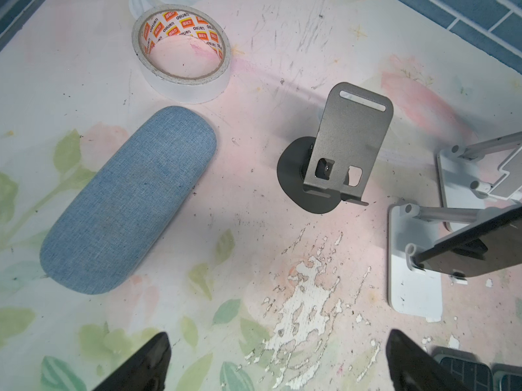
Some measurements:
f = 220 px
Query: The white tape roll at (181, 50) is where the phone at (514, 237) has to end up. Which way does it move, left or right?
Result: left
Query: Would a robot that picked up the blue fabric oval case at (128, 203) and carried it to the white tape roll at (181, 50) need to move it farther from the camera or closer to the camera?
Result: farther
Query: In this photo, with respect to the phone at (514, 237), does the blue fabric oval case at (128, 203) appear left or right?
Result: left
Query: Moving the phone at (514, 237) toward the white tape roll at (181, 50): up or down, as seen in the picture?
Result: up
Query: Would the fingertips undershoot the phone at (514, 237) if the gripper advanced 9cm?
Result: no
Query: Which vertical image direction should the gripper follow to keep its distance from the blue fabric oval case at (128, 203)?
Result: down
